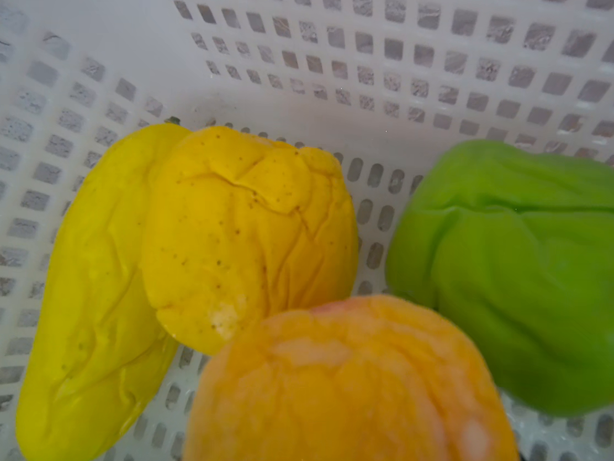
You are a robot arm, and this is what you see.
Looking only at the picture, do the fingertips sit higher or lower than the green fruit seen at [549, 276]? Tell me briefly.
In the picture, the fingertips appear lower than the green fruit seen at [549, 276].
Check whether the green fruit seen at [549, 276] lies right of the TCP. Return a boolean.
true
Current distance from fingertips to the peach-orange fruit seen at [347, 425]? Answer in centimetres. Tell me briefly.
That's about 4 cm.
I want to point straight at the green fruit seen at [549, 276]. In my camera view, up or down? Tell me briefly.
Up, as the camera sees it.
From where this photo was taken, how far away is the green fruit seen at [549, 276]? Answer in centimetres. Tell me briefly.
Close to 8 cm.
